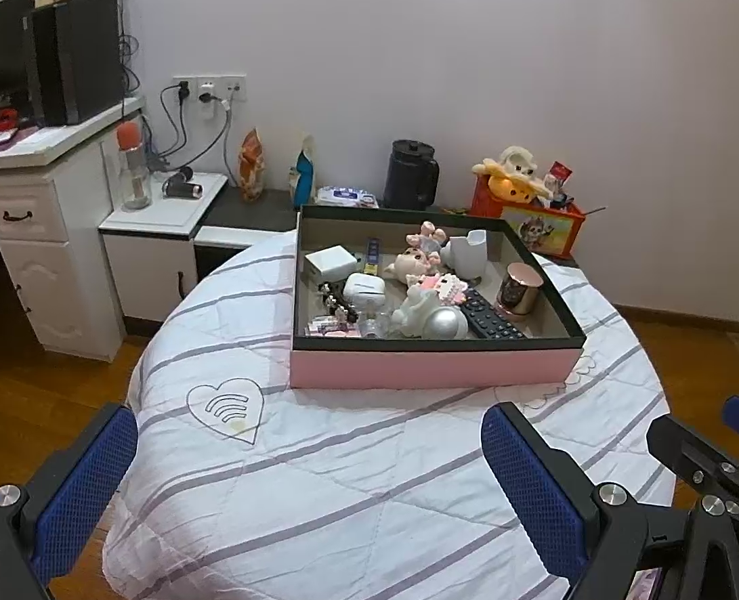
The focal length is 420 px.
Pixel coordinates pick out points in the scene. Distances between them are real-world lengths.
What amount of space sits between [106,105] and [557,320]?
4.121 ft

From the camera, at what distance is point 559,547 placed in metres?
0.07

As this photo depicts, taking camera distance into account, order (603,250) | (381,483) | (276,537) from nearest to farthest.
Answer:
1. (276,537)
2. (381,483)
3. (603,250)

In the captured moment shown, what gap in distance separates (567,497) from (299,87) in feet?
4.26

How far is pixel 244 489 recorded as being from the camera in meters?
0.27

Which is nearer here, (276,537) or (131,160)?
(276,537)

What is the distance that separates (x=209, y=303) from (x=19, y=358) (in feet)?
4.08

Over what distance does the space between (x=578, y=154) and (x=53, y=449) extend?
1916 mm

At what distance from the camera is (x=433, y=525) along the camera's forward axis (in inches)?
10.54

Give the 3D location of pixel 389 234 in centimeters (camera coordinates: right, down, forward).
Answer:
(2.6, -8.3, 52.8)

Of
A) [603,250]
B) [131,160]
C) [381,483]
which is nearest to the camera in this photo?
[381,483]

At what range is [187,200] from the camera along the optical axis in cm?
113.1

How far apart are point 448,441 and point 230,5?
126.4cm

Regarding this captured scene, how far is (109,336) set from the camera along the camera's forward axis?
1137mm

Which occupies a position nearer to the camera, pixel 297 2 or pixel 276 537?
pixel 276 537

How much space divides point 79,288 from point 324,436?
100.2cm

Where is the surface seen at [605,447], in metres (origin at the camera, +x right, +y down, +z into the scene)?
(0.229, 0.139, 0.334)

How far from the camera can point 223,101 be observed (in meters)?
1.14

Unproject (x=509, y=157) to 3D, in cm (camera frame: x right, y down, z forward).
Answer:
(40.6, -39.4, 109.1)

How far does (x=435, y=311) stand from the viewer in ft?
1.28

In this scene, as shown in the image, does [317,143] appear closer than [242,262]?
No

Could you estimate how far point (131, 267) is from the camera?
1086 millimetres

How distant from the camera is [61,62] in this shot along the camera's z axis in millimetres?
730
